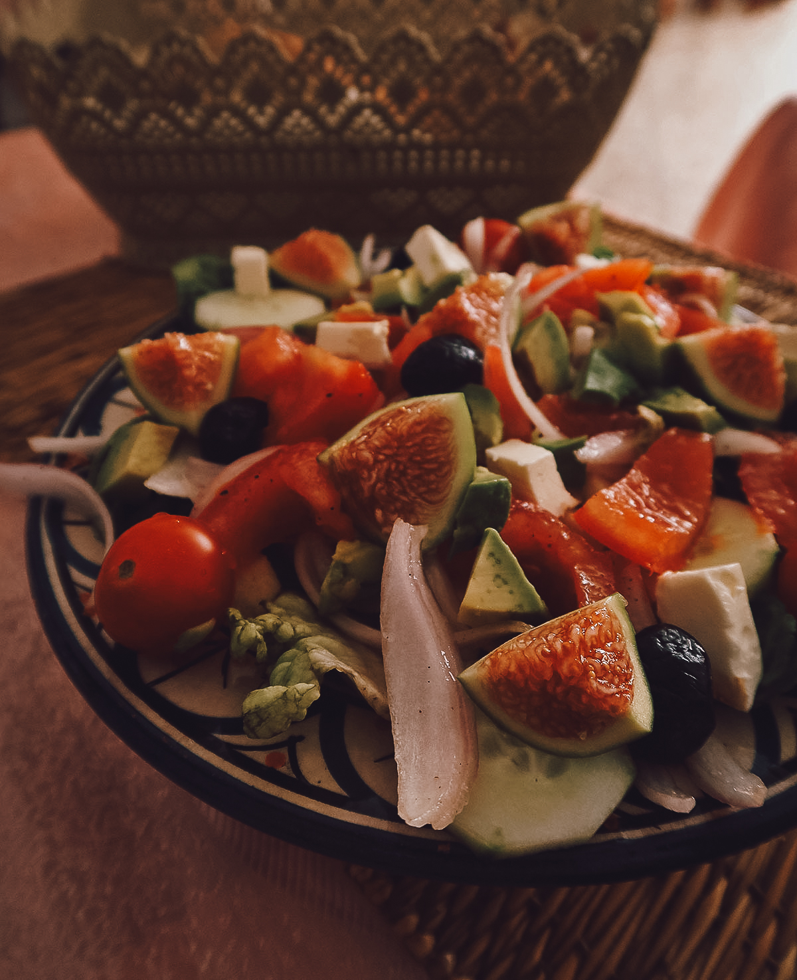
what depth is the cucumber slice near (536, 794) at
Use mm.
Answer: About 140 millimeters.
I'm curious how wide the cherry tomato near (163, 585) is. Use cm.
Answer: 2.6 centimeters, roughly.
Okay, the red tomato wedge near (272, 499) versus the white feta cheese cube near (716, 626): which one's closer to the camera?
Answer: The white feta cheese cube is closer to the camera.
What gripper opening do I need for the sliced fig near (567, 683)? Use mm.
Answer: Roughly 25 millimeters.
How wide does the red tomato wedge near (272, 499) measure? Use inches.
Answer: Something like 0.8 inches.
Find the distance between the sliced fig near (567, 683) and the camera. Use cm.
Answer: The camera is 14.1 centimeters from the sliced fig near (567, 683).
